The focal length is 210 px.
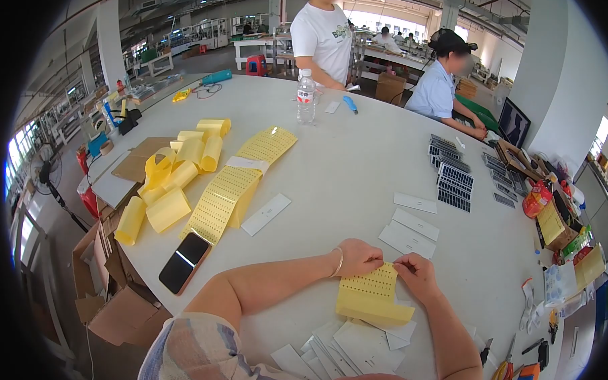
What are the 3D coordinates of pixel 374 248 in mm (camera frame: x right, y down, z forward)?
(134, 113, 371)

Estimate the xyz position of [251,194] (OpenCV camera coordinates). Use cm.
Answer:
(-13.7, 1.1, 52.2)

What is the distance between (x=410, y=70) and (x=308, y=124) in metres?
3.795

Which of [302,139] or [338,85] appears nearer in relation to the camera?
[302,139]

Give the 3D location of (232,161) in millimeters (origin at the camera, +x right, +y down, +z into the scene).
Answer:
(-209, -83, 574)

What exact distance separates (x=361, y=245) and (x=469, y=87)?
125.66 inches

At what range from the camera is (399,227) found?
18.24 inches

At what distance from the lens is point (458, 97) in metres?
1.240

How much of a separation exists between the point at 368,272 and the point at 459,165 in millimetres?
531

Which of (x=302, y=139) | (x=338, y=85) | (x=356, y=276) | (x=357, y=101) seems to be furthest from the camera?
(x=338, y=85)

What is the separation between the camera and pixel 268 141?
644 millimetres

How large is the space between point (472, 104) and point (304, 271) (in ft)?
6.028

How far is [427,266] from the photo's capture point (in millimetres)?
324

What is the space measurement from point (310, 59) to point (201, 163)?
0.784m

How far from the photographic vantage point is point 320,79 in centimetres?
105.3

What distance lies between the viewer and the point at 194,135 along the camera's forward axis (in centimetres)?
64.0

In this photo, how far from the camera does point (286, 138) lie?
67.3 cm

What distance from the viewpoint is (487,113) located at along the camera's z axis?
1.098 m

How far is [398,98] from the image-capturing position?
8.651 ft

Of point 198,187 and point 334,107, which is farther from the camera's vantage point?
point 334,107

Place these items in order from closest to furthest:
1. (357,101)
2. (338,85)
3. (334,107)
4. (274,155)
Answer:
(274,155), (334,107), (357,101), (338,85)

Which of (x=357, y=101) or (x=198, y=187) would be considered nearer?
(x=198, y=187)

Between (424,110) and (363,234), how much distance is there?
0.958 metres
